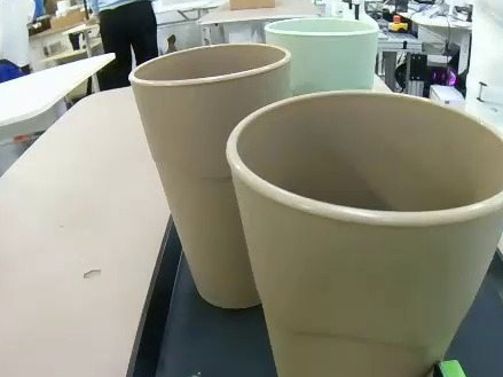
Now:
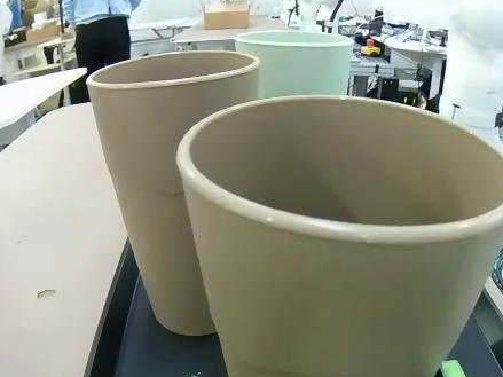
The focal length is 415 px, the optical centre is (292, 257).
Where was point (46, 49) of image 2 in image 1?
[71, 36]
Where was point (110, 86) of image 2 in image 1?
[153, 83]
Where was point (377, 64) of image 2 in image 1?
[405, 40]
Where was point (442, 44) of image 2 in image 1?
[469, 19]
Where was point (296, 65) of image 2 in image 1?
[324, 55]
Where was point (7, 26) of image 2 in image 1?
[30, 15]
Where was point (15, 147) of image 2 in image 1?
[50, 135]
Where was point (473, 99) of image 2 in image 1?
[499, 77]
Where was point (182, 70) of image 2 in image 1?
[217, 63]
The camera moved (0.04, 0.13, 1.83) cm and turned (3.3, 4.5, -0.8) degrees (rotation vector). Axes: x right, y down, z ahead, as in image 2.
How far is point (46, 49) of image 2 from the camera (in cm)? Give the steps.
Same point in image 1: (71, 36)
Lens distortion: too large to triangulate
Depth ≈ 303.8 cm
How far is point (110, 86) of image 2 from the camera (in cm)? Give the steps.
Same point in image 1: (153, 83)
Lens distortion: too large to triangulate
Depth ≈ 15.4 cm
